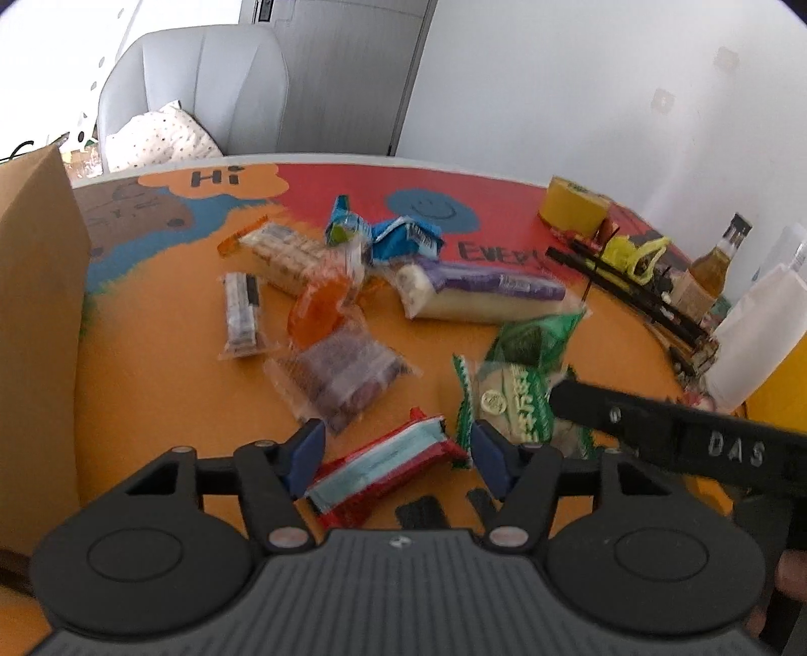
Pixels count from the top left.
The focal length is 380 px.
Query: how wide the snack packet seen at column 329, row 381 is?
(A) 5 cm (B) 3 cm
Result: (A) 5 cm
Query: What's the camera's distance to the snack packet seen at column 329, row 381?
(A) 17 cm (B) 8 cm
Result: (A) 17 cm
